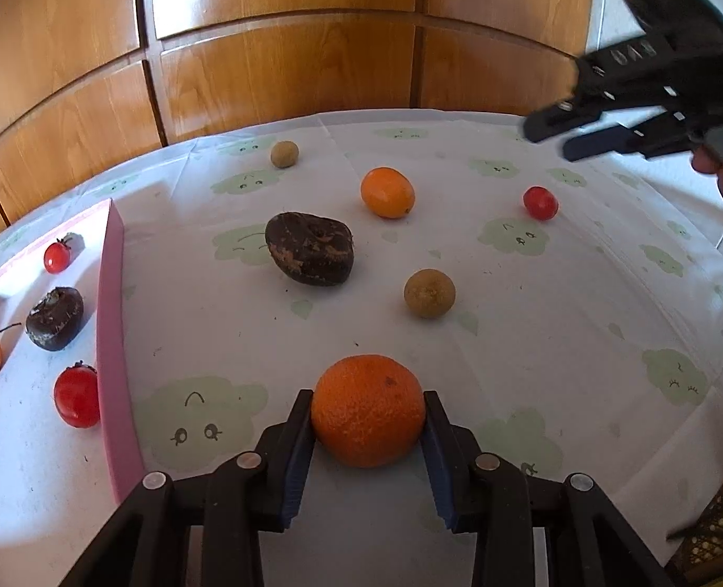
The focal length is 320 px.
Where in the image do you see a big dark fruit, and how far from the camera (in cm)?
(310, 255), 15.2 cm

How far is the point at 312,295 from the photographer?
0.549 ft

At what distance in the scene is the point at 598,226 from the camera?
23.8cm

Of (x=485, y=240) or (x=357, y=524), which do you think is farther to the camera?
(x=485, y=240)

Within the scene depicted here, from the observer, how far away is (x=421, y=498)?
0.096m

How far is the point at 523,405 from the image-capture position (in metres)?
0.122

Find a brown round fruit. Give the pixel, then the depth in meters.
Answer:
[429, 293], 0.146 meters

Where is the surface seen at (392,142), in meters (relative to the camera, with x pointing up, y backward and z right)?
(0.168, -0.328, 0.034)

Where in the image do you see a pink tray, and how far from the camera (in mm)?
[113, 316], 135 mm

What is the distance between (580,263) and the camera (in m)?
0.195

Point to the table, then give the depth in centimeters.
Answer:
(552, 343), 14.6 centimeters

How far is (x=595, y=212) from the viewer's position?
0.257 m

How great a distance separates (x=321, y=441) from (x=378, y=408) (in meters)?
0.023

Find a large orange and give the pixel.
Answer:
(367, 410)

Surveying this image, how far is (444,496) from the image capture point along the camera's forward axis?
67 millimetres

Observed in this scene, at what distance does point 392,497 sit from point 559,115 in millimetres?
187

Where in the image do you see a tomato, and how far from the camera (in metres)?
(540,203), 0.223 metres

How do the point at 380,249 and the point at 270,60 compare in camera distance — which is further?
the point at 270,60

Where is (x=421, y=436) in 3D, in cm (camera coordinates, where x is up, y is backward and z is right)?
(-4.8, -10.0, 2.0)

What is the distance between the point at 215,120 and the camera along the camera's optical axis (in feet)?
1.255

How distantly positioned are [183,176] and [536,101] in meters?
0.617

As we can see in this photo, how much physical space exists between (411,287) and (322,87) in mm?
395

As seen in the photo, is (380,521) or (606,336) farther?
(606,336)
